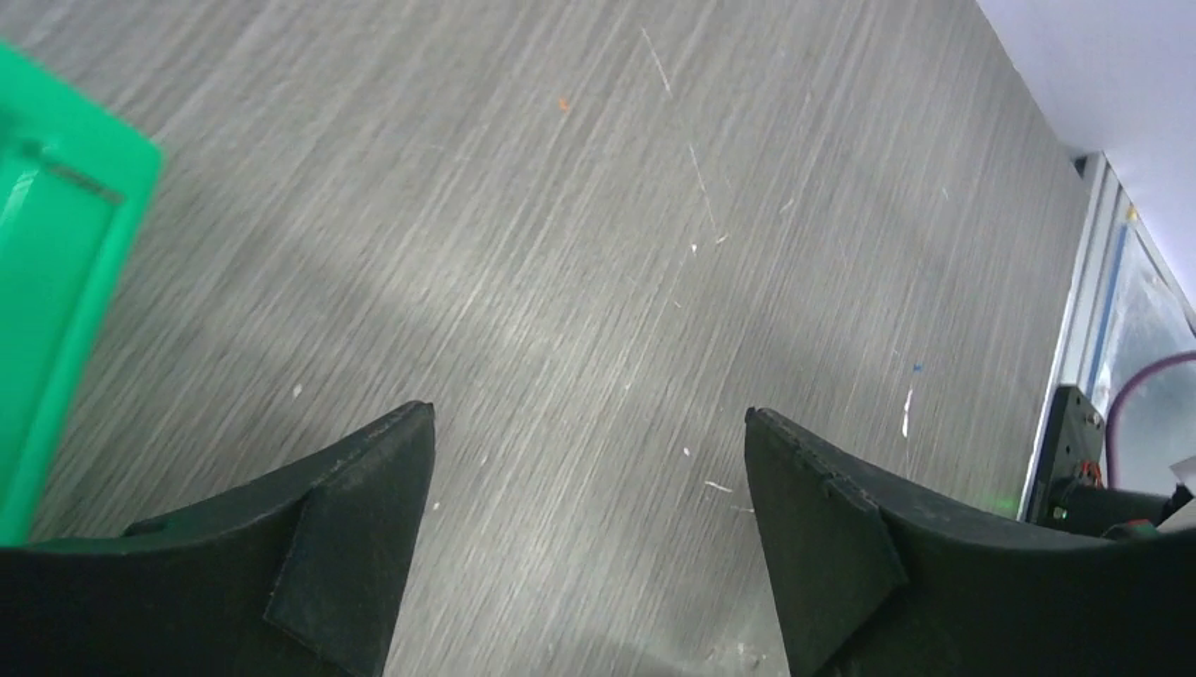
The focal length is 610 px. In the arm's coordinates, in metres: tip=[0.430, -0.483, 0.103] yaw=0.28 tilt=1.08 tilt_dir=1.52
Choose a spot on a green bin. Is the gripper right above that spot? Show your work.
Green bin: at (81, 165)
Where the gripper would land: (480, 413)
Error right in the image ~ -0.105 m
Error up in the image ~ 0.050 m
Image right, in the arm's axes = (cos(yaw), sin(yaw)) = (cos(0.28), sin(0.28)) = (0.961, 0.276)
Image up, in the arm's axes = (-sin(yaw), cos(yaw)) = (-0.276, 0.961)
Move = error right * image right + error up * image up = -0.105 * (0.961, 0.276) + 0.050 * (-0.276, 0.961) = (-0.115, 0.019) m
Goal = tip + move = (0.430, -0.483) + (-0.115, 0.019) = (0.315, -0.464) m
Length of the move = sqrt((-0.115)**2 + 0.019**2) = 0.117 m
Lined up (within 0.02 m)? 0.117 >= 0.02, so no
